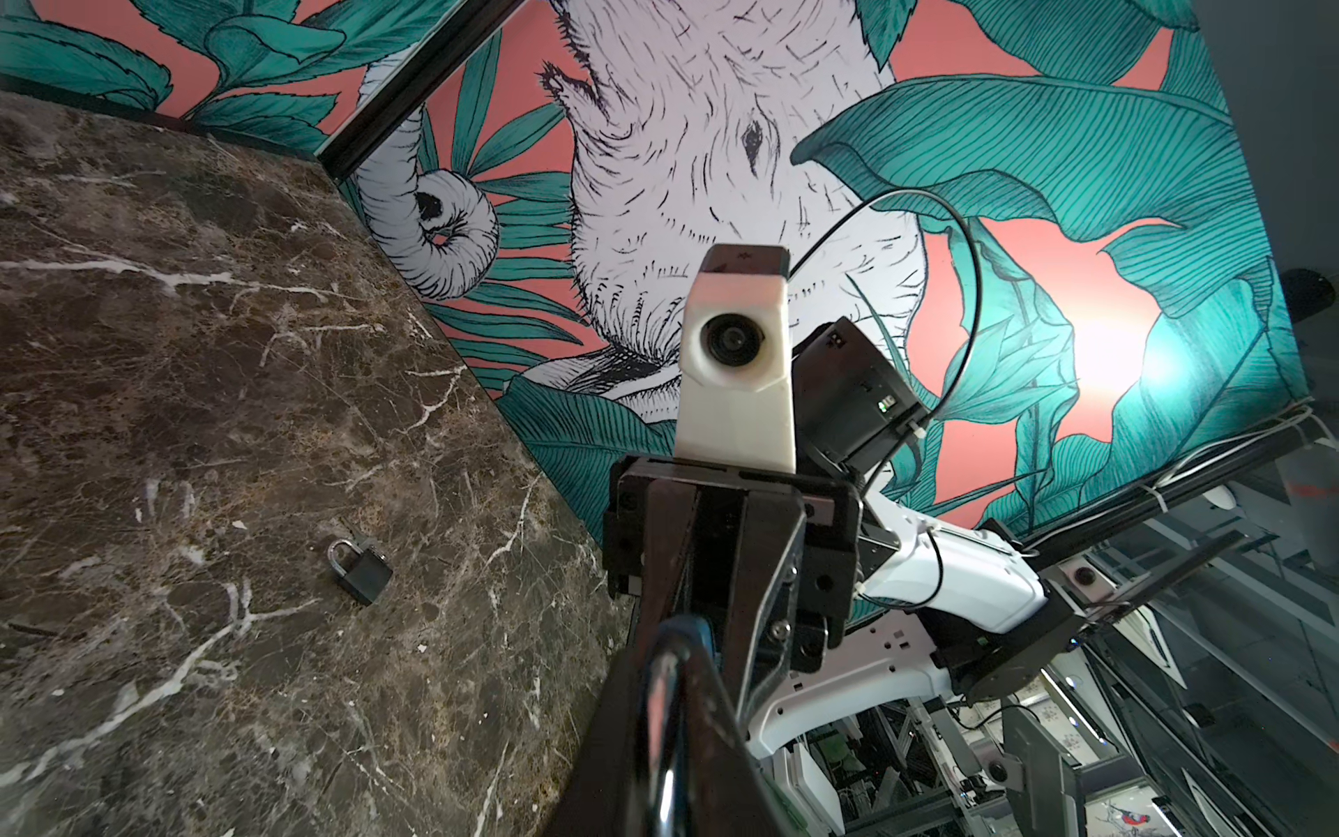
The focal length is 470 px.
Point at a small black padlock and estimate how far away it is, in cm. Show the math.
Position in the image: (365, 579)
Edges: (332, 543), (383, 588)
Size in pixels = √((383 - 332)² + (588 - 543)²) = 68 px
True size ≈ 5.2 cm
Distance from the camera = focal length · true size / size in pixels = 470 · 5.2 / 68 = 35.9 cm
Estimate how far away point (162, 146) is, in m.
0.41
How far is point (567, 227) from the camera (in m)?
0.67
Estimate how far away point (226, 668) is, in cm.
27.3
